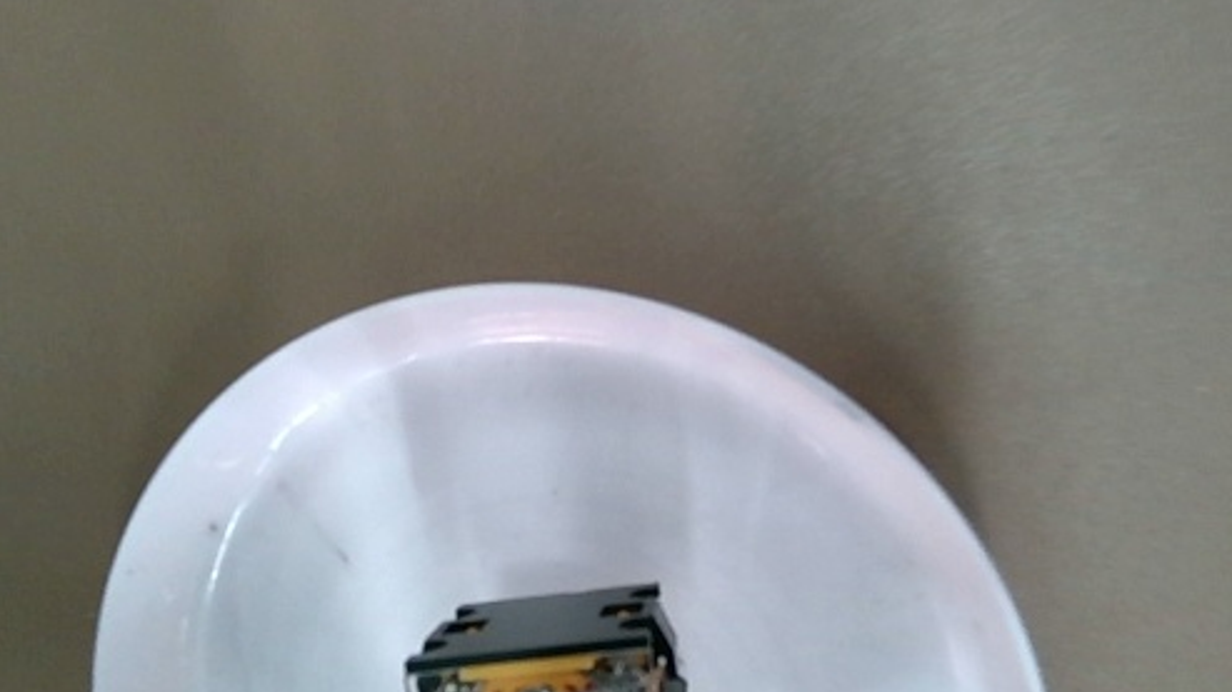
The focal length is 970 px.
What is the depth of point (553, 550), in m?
0.190
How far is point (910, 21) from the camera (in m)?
0.166
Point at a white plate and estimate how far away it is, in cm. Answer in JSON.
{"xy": [441, 450], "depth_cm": 19.0}
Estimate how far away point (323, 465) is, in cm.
19.4
